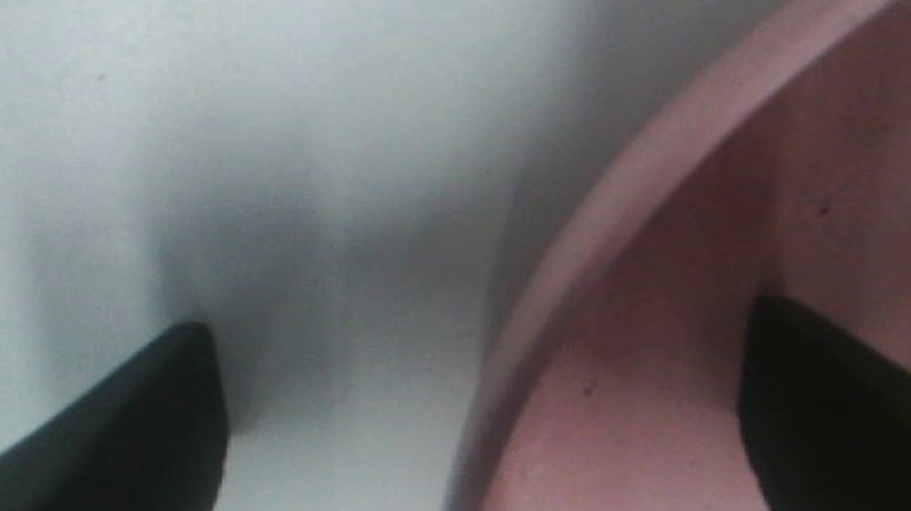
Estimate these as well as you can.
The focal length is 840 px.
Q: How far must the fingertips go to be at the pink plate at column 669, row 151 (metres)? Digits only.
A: 0.042
